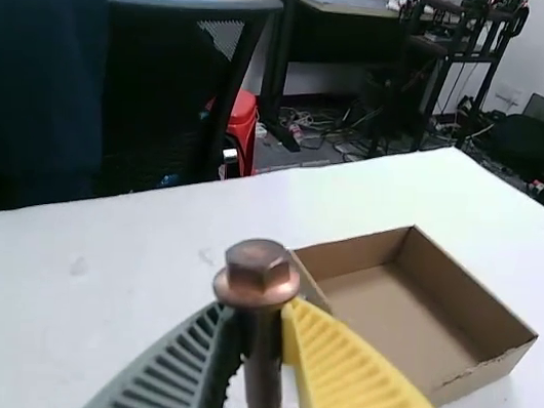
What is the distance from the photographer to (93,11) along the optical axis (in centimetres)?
51.7

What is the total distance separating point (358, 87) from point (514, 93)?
3.270 feet

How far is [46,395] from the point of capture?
330mm

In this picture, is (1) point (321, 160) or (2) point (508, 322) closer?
(2) point (508, 322)

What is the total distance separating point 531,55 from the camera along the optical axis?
106.49 inches

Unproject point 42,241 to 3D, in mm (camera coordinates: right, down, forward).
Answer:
(-229, 38, 471)

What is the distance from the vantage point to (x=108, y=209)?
1.718 feet

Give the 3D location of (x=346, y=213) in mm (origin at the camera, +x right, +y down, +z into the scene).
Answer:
(93, 12, 574)

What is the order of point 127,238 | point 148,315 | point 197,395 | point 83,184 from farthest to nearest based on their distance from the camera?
point 83,184 → point 127,238 → point 148,315 → point 197,395

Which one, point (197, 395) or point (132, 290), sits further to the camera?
point (132, 290)

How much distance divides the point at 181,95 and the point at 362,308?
49.3cm

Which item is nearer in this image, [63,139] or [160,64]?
[63,139]

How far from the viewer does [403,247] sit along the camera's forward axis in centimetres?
51.8

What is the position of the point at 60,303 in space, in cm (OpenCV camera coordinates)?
(-18.1, 8.6, 40.2)

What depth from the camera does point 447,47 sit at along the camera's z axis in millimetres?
2111

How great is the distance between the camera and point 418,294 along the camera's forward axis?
1.617 ft

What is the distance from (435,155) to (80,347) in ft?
2.090

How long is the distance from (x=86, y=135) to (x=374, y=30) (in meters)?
2.398

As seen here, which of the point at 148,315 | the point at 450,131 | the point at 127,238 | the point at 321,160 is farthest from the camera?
the point at 450,131

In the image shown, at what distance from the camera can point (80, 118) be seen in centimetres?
55.2

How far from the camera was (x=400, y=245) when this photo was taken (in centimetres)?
51.5

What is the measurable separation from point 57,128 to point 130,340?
291 millimetres

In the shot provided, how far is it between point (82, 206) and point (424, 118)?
214.3 cm
